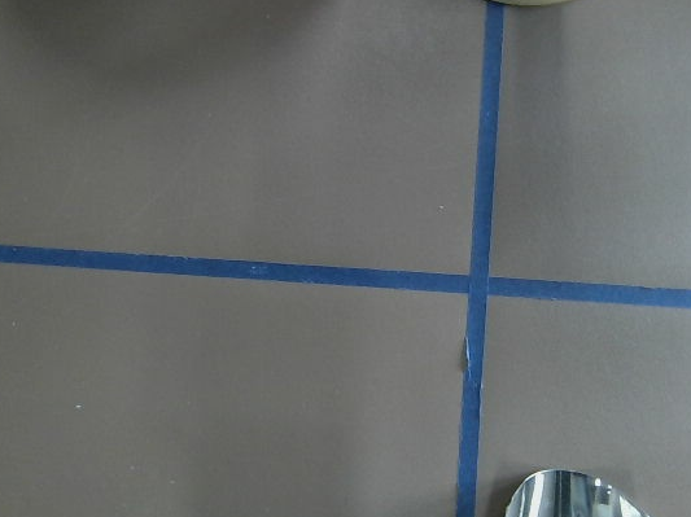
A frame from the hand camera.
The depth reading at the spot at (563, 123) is 32.4 centimetres.
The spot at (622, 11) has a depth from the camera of 32.5 centimetres.
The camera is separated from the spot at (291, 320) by 32.8 centimetres.
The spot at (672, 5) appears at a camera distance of 32.3 centimetres.
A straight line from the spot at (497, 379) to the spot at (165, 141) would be 22.5 centimetres long.
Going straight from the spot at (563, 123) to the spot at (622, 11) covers 7.1 centimetres.
